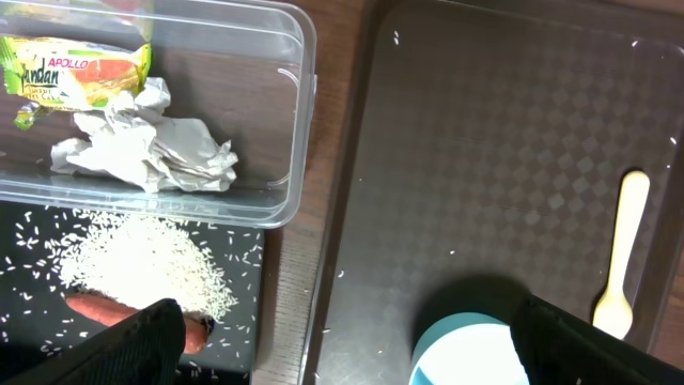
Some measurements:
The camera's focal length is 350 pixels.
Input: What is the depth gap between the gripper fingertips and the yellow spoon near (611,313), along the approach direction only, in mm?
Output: It's 158 mm.
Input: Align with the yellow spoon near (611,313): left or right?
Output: I'd say right.
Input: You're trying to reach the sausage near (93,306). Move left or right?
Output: Left, I think.
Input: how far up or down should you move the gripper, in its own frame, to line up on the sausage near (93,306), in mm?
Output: The up/down move of the end effector in its own frame that lines it up with the sausage near (93,306) is 156 mm down.
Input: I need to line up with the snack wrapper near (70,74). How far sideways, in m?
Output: Roughly 0.222 m left.
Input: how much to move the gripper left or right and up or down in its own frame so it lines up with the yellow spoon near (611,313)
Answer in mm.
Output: Move the gripper 239 mm right and 160 mm down.
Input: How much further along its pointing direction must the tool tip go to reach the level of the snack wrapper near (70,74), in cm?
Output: The snack wrapper near (70,74): 22.0 cm.
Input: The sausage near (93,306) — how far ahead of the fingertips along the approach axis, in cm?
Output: 16.2 cm or so.
